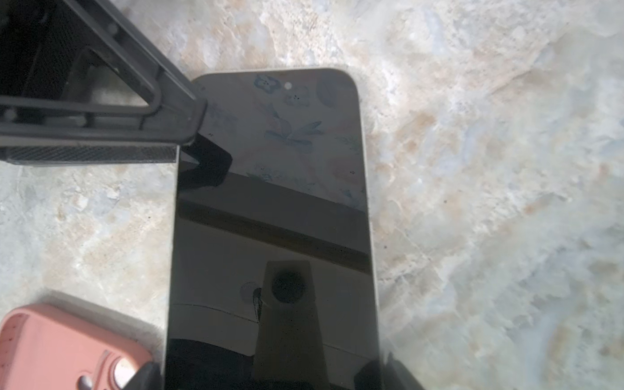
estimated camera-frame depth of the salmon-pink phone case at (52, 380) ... 11.5 cm
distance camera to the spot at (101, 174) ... 12.8 cm
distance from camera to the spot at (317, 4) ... 13.8 cm
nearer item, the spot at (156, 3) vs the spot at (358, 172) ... the spot at (358, 172)
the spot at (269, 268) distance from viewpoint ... 10.2 cm
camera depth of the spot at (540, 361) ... 11.7 cm
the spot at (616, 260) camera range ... 12.1 cm
